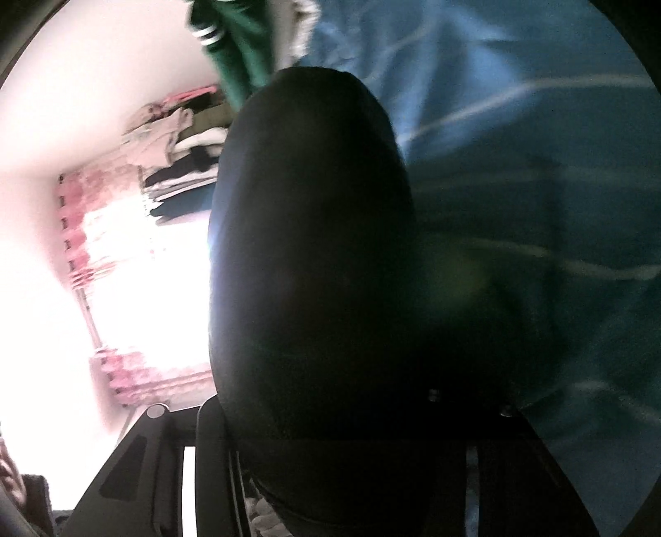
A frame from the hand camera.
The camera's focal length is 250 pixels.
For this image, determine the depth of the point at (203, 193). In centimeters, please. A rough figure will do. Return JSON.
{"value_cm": 142}
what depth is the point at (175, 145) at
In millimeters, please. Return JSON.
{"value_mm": 1196}
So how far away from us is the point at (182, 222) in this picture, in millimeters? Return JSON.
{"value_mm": 1460}
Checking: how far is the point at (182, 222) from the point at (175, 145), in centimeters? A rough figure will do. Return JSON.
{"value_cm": 53}
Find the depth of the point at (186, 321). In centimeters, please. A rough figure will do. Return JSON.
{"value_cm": 185}
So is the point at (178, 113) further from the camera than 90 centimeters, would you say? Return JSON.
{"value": true}
